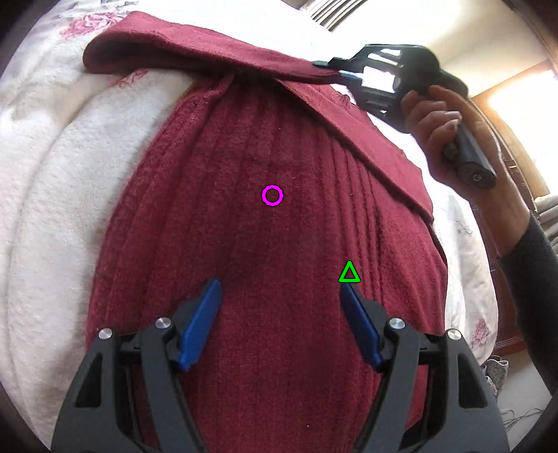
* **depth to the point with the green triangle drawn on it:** 6 inches
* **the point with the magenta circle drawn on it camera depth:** 6 inches
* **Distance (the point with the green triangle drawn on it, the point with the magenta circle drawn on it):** 3 inches
